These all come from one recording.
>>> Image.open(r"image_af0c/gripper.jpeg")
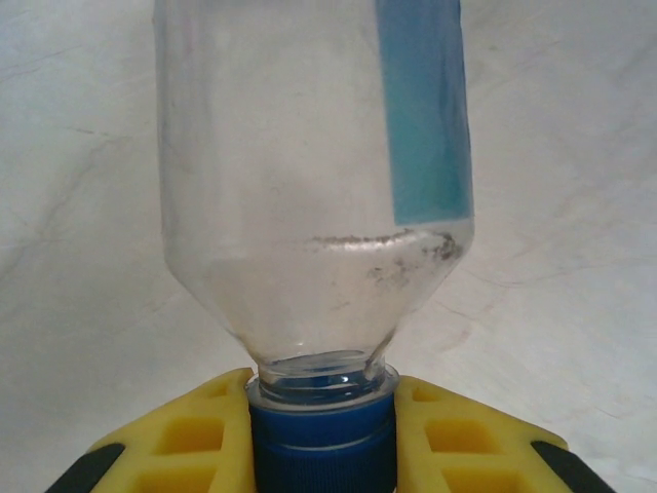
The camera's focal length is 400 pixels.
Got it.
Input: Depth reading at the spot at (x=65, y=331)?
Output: approximately 20.1 centimeters
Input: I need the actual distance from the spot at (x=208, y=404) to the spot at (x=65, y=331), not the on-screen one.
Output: approximately 16.7 centimeters
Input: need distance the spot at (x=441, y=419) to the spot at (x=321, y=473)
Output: approximately 2.2 centimeters
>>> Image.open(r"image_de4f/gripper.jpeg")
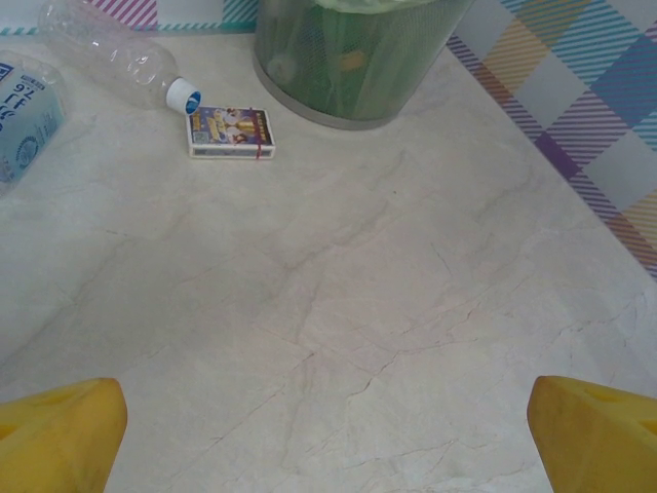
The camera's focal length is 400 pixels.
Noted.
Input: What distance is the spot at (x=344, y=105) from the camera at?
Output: approximately 46.5 centimeters
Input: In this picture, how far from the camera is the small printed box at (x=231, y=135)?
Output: approximately 41.6 centimeters
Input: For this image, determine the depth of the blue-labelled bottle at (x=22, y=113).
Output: approximately 31.5 centimeters
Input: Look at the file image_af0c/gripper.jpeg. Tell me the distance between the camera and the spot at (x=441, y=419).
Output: approximately 6.9 centimeters
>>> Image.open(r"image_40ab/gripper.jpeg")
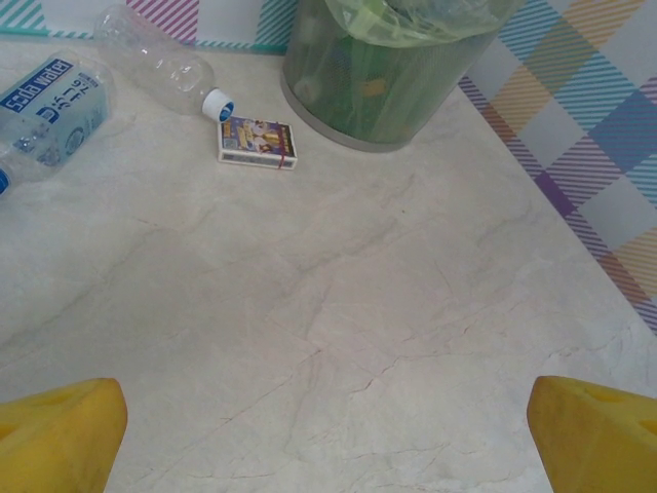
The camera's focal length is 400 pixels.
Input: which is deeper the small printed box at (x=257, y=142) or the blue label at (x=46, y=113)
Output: the small printed box
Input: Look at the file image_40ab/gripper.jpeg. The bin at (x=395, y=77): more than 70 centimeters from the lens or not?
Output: no
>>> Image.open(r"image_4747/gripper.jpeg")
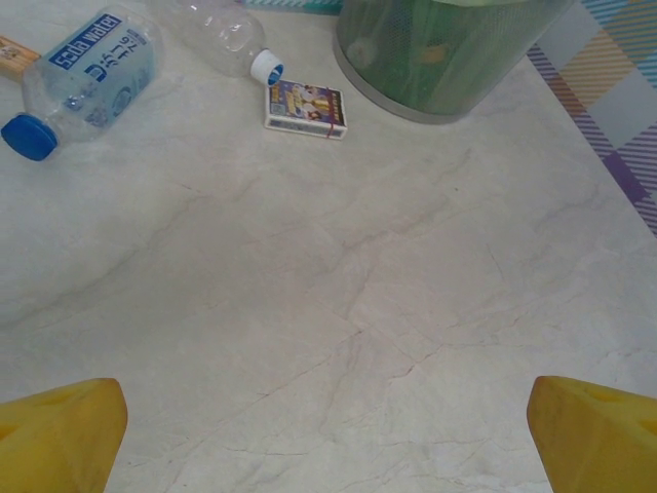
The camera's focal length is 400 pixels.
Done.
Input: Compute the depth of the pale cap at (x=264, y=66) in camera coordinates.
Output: approximately 40.2 centimeters
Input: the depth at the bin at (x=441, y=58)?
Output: approximately 41.8 centimeters
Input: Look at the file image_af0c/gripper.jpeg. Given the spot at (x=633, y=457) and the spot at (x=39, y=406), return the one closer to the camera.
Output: the spot at (x=39, y=406)
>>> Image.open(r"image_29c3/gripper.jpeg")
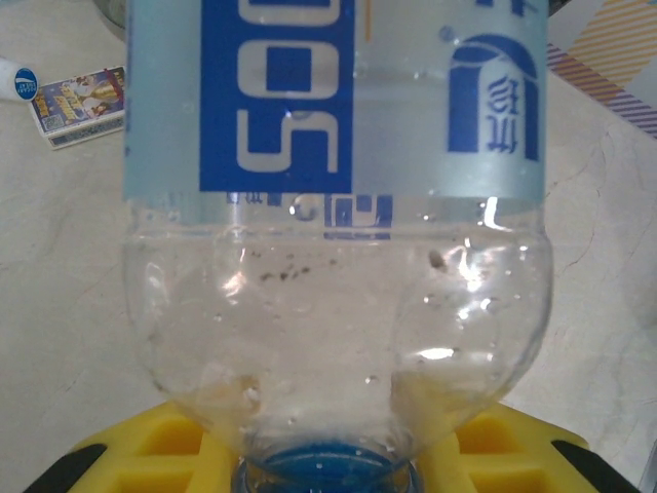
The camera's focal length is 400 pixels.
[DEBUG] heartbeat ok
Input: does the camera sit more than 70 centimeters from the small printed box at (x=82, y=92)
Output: no
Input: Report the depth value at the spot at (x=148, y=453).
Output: approximately 6.2 centimeters
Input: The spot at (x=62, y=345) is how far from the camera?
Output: approximately 27.2 centimeters
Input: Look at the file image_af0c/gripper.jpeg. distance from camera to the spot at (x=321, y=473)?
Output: approximately 6.5 centimeters
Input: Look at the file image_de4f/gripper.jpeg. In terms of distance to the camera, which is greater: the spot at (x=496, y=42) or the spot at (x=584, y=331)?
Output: the spot at (x=496, y=42)
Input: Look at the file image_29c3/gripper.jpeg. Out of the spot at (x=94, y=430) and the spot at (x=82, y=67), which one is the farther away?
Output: the spot at (x=82, y=67)
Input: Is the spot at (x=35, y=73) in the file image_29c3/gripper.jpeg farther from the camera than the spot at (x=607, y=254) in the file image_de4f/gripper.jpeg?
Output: no
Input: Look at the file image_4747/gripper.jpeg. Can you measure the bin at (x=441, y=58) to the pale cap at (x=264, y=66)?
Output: approximately 18.4 centimeters
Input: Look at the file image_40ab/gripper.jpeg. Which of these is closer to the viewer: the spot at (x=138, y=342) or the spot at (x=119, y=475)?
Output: the spot at (x=119, y=475)
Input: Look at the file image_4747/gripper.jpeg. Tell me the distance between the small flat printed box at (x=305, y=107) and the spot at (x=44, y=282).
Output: approximately 28.8 centimeters
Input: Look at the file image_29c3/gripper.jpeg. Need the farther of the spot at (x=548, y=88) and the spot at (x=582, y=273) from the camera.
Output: the spot at (x=548, y=88)
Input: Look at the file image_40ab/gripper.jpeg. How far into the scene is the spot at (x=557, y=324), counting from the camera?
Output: approximately 49.4 centimeters
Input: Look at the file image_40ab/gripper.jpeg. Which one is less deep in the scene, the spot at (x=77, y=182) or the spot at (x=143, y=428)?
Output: the spot at (x=143, y=428)
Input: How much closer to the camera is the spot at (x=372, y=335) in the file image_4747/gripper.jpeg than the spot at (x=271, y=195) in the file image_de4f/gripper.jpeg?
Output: 6.3 centimeters
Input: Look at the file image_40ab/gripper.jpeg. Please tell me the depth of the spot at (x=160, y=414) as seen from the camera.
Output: approximately 29.2 centimeters
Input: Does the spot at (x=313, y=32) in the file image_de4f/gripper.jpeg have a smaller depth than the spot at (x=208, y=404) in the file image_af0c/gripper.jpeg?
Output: no
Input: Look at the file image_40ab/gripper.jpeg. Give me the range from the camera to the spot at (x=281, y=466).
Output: approximately 30.2 centimeters
